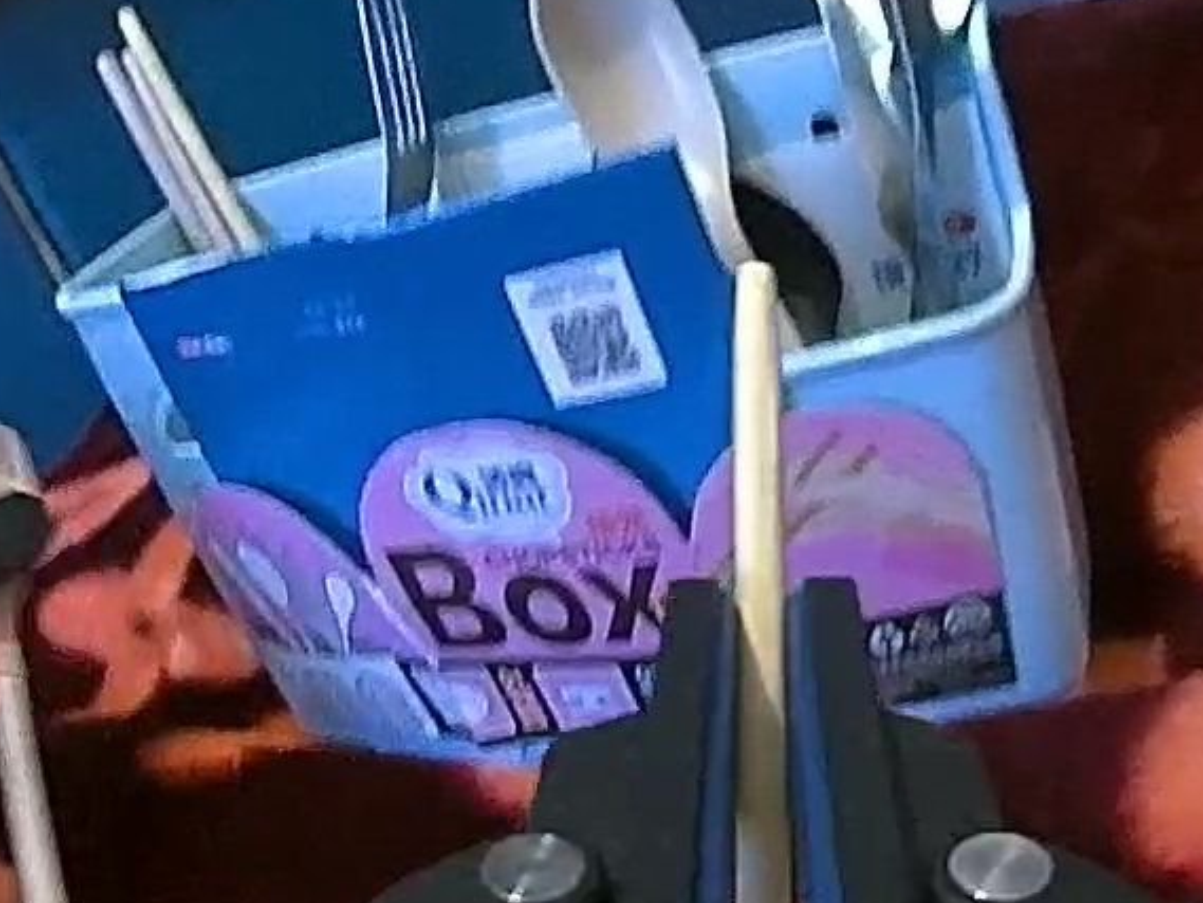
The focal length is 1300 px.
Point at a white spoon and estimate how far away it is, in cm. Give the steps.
Location: (609, 28)
Endpoints: (583, 139), (706, 68)
Apparent span = sqrt((706 - 583)**2 + (139 - 68)**2) = 142 px
True span ~ 2.7 cm
Distance from the camera = focal length * true span / apparent span = 1300 * 2.7 / 142 = 24.7 cm
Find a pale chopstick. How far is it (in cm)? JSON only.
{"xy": [762, 591], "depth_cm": 11.8}
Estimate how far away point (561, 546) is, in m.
0.22
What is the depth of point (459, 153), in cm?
27.1
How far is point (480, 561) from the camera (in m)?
0.23
